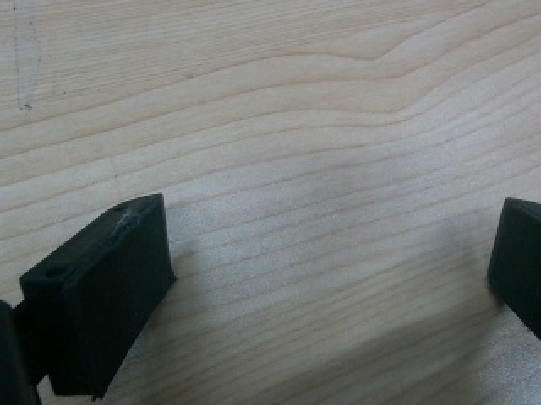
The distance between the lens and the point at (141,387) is nine centimetres.
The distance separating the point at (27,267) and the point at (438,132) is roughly thirteen centimetres.
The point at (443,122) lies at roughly twelve centimetres from the camera.
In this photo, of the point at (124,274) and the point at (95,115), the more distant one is the point at (95,115).
